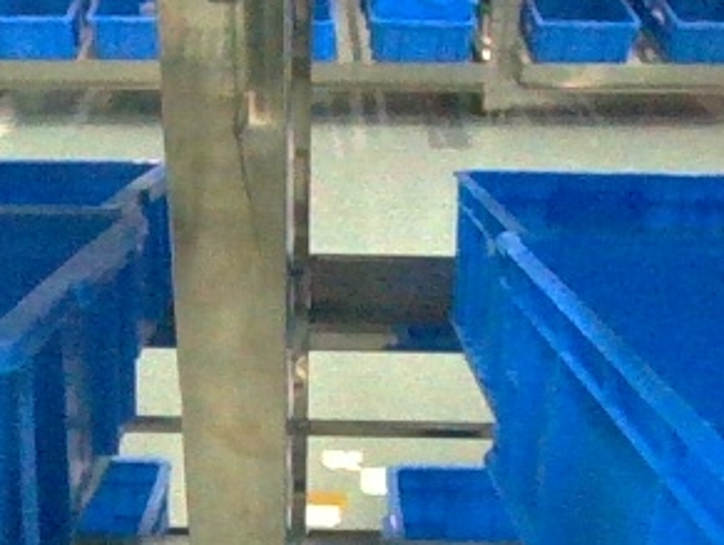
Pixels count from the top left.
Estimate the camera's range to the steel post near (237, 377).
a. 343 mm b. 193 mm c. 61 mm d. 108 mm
a. 343 mm
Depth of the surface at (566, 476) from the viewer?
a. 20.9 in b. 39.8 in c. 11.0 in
a. 20.9 in
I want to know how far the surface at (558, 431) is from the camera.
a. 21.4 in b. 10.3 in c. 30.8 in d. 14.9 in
a. 21.4 in
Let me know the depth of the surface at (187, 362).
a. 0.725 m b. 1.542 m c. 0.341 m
c. 0.341 m
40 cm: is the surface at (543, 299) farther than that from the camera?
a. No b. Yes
b. Yes
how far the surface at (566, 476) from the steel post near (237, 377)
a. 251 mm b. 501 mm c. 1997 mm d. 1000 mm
a. 251 mm
